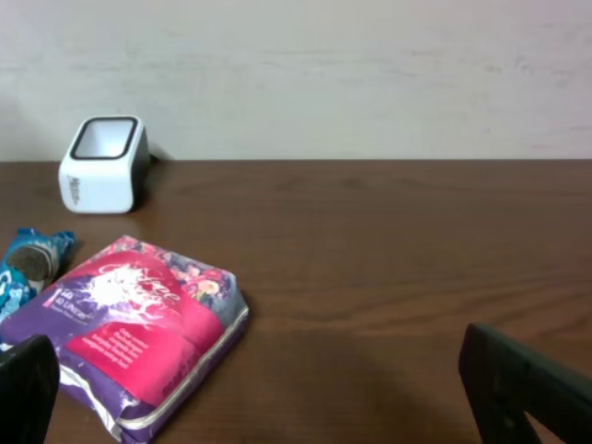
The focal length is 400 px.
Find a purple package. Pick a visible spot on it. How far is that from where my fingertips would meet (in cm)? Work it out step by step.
Where the fingertips would meet: pixel (249, 367), depth ~ 9.5 cm
Purple package: pixel (139, 316), depth ~ 25.5 cm
Forward = object depth - fingertip depth = 25.5 - 9.5 = 16.0 cm
Right of the fingertips ~ -7.0 cm
Down from the fingertips ~ 2.6 cm
Straight-line distance = sqrt(forward**2 + right**2 + down**2) = sqrt(16.0**2 + (-7.0)**2 + 2.6**2) = 17.7 cm
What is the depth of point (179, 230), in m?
0.449
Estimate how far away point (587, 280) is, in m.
0.355
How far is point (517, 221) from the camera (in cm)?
44.3
